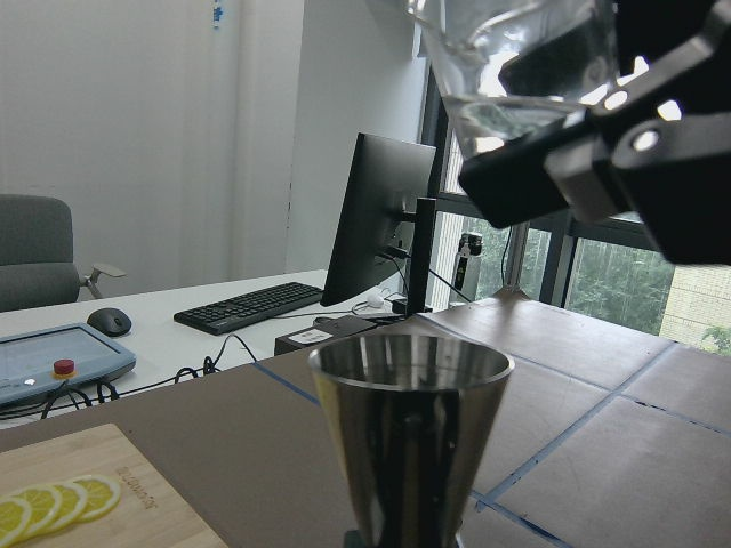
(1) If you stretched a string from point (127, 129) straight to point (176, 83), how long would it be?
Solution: About 0.34 m apart.
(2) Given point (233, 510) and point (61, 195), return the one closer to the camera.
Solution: Should be point (233, 510).
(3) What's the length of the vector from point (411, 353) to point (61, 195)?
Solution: They're about 2.55 m apart.
